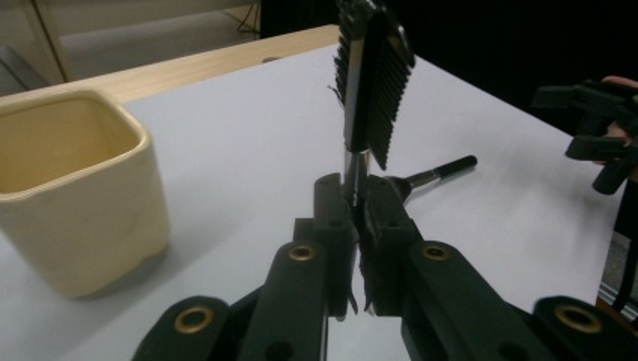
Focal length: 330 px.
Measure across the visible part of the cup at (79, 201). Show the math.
Real size ≈ 13.3 cm
Edges: (58, 91), (97, 289)
Apparent size = √((97 - 58)² + (289 - 91)²) = 202 px
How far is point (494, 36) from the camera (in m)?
0.93
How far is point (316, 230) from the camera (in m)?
0.08
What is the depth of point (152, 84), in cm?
44.4
